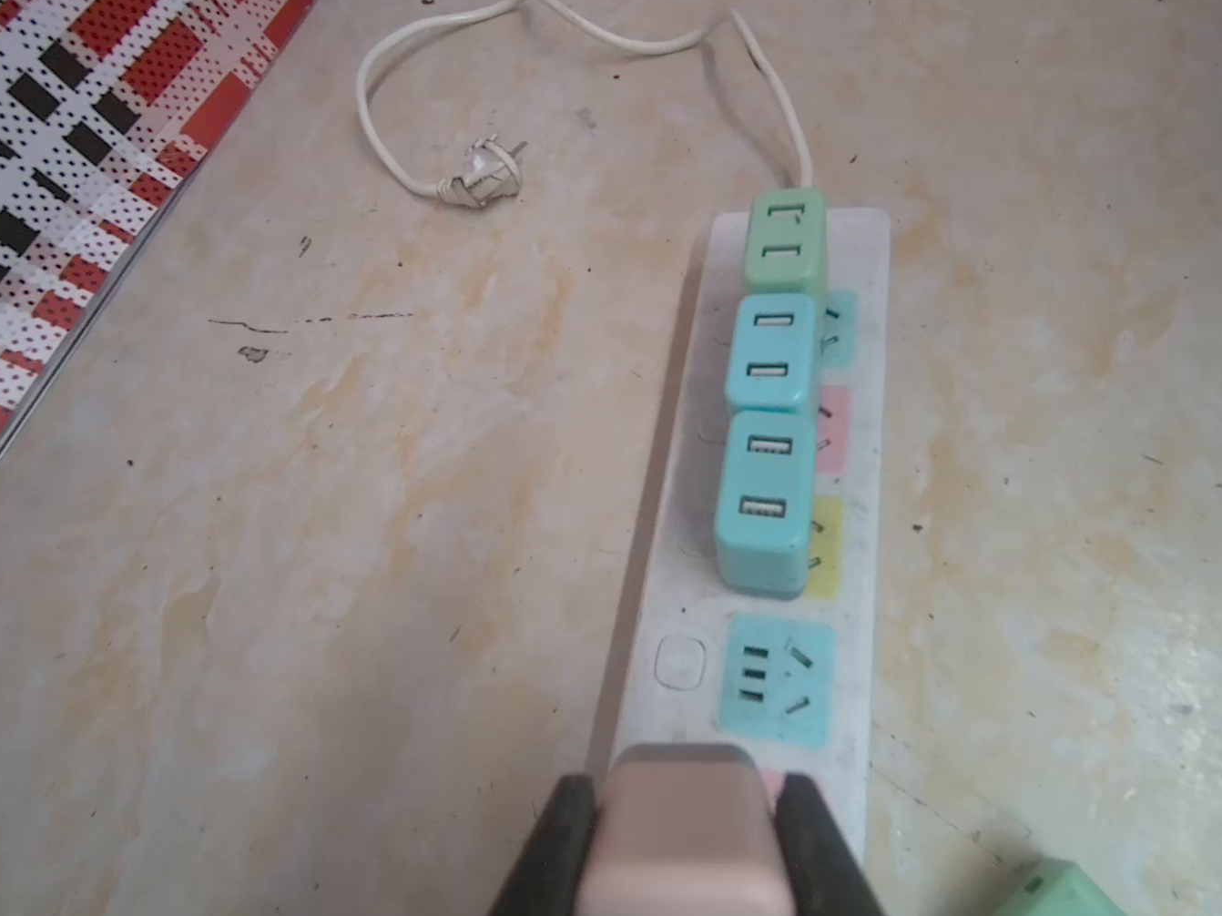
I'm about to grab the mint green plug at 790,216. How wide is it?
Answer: 2.6cm
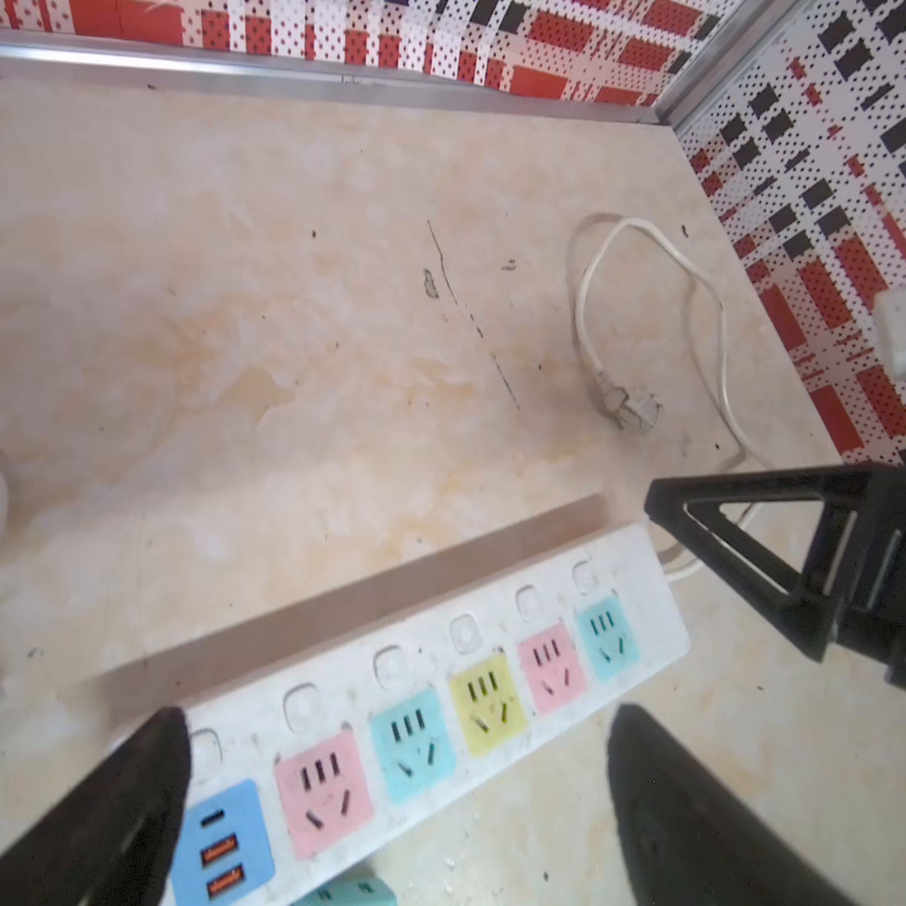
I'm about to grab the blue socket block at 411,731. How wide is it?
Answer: 3.3cm
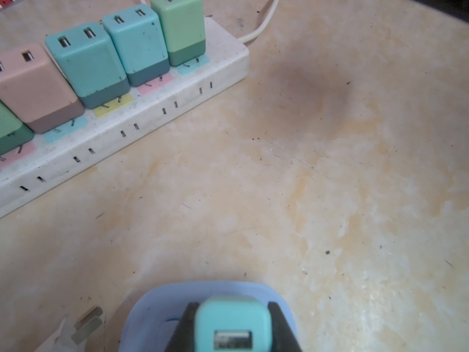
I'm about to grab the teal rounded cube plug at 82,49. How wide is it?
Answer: 4.0cm
